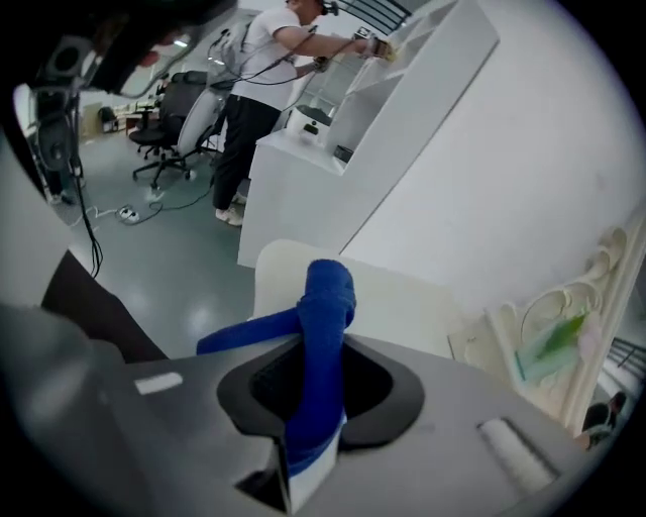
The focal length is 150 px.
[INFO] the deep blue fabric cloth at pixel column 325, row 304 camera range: 0.093 m
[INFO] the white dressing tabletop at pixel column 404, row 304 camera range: 0.214 m
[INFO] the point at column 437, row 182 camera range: 0.448 m
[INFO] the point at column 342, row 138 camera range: 0.996 m
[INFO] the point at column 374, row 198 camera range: 0.693 m
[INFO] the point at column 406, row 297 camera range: 0.230 m
